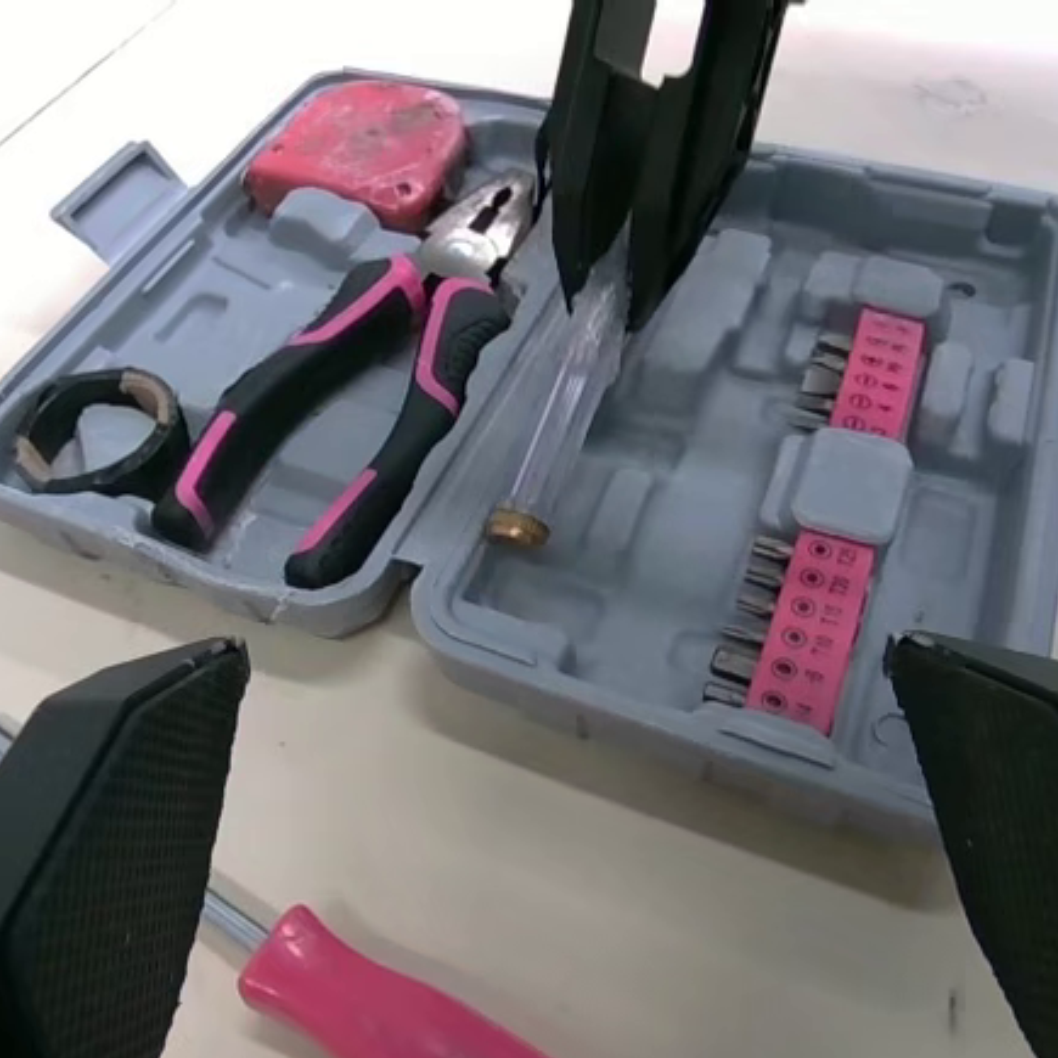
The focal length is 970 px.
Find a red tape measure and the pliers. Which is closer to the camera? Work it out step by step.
Red tape measure: pixel (363, 147), depth ≈ 30.4 cm
Pliers: pixel (404, 456), depth ≈ 22.5 cm
Comparison: 22.5 < 30.4
Closer to the camera: pliers
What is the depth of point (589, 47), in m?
0.19
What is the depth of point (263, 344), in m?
0.27
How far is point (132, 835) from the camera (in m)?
0.07
